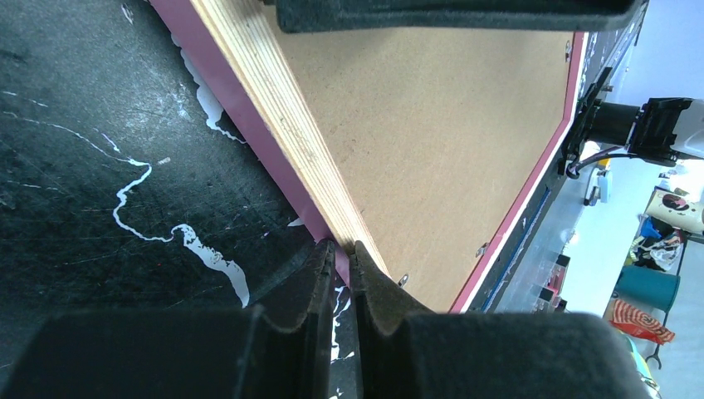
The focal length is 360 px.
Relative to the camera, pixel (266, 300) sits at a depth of 84 millimetres.
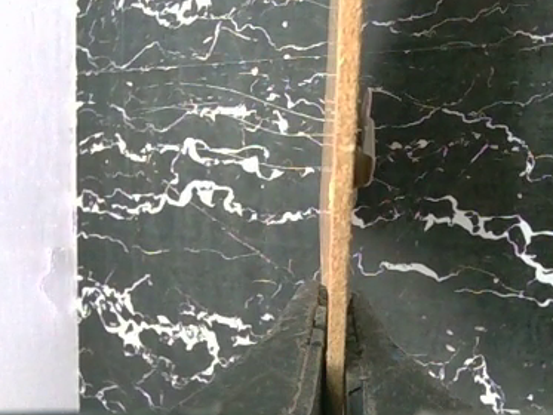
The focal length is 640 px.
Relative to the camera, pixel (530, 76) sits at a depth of 410 millimetres.
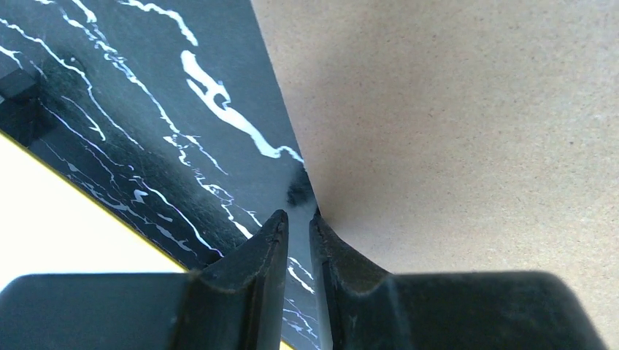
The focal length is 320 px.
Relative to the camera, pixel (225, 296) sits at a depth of 42 millimetres.
